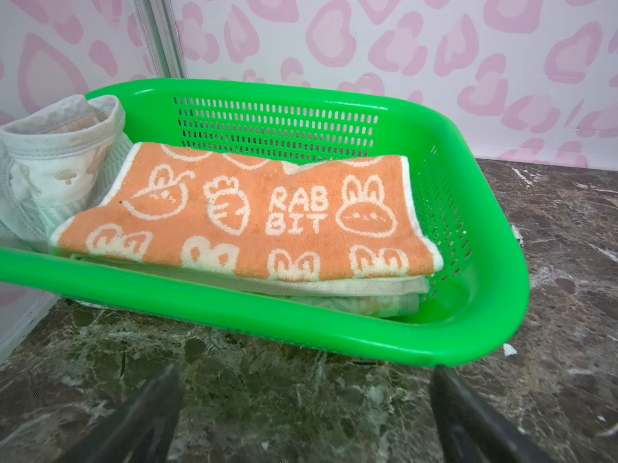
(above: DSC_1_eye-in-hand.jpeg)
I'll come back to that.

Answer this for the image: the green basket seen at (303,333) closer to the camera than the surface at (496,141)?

yes

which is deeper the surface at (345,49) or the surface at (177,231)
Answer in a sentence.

Between the surface at (345,49) and the surface at (177,231), the greater distance from the camera belongs to the surface at (345,49).

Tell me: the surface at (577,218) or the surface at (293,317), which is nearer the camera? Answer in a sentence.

Out of the surface at (577,218) and the surface at (293,317), closest to the camera is the surface at (293,317).

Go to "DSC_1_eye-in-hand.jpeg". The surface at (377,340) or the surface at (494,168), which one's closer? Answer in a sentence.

Of the surface at (494,168) and the surface at (377,340), the camera is closer to the surface at (377,340).

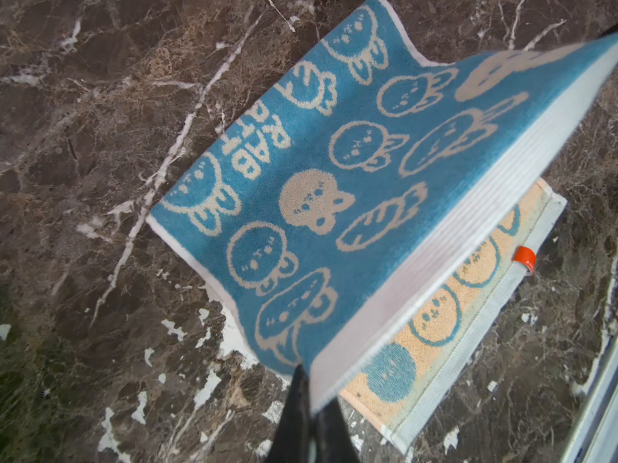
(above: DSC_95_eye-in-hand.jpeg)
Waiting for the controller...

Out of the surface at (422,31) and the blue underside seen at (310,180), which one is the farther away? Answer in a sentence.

Between the surface at (422,31) and the blue underside seen at (310,180), the object deeper in the scene is the surface at (422,31).

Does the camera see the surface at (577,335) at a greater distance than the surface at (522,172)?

yes

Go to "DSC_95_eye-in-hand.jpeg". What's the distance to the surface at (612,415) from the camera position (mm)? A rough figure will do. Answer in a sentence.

The surface at (612,415) appears at a camera distance of 232 mm.

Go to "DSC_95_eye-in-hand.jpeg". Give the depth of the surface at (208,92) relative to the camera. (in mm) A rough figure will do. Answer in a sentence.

The camera sees the surface at (208,92) at a depth of 221 mm.

